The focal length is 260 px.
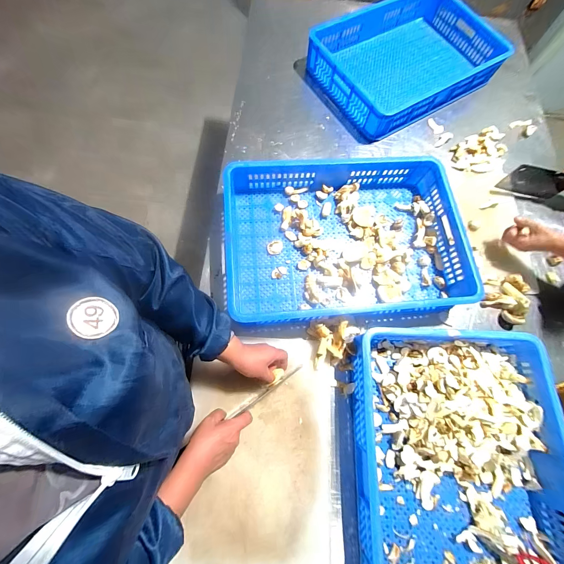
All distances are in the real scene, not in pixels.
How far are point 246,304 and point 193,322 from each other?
0.245 meters

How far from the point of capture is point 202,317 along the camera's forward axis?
1.377 ft

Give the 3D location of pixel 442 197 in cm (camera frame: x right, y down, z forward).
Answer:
(44.5, -23.5, 71.7)

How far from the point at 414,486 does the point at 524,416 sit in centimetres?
29.0

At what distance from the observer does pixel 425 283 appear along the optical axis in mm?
703

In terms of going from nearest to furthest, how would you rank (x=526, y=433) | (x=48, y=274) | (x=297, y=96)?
(x=48, y=274) < (x=526, y=433) < (x=297, y=96)

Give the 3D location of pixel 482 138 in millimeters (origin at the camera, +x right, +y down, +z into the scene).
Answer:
(669, -476, 864)

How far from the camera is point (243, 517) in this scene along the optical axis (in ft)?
1.674

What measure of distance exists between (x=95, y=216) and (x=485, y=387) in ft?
2.621

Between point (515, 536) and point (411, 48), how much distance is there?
1506mm

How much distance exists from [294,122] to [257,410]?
0.870m

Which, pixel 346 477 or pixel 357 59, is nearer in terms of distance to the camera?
pixel 346 477

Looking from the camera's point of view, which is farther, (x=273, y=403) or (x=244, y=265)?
(x=244, y=265)

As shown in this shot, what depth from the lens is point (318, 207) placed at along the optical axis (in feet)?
2.472

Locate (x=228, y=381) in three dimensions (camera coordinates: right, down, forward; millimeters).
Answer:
(-118, 220, 574)

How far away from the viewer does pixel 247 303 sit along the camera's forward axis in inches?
25.65

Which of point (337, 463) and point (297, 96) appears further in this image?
point (297, 96)

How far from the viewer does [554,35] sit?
63.96 inches

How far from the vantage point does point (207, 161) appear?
170.5 centimetres

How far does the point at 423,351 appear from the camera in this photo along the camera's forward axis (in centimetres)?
62.5

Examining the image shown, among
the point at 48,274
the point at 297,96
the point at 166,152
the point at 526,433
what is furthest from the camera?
the point at 166,152

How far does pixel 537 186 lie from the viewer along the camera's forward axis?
2.697ft

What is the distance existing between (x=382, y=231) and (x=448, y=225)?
184mm
